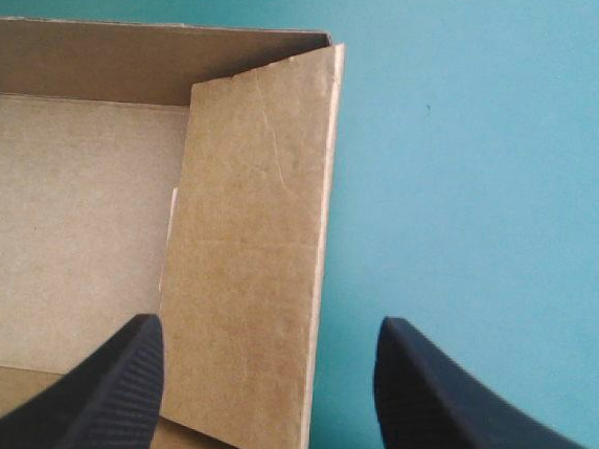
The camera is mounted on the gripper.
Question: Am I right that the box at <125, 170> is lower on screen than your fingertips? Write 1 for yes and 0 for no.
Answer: 0

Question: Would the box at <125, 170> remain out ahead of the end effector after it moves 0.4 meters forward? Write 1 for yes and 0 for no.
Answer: 0

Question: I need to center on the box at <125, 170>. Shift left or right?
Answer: left

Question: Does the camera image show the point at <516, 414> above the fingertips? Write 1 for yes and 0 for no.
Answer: 0

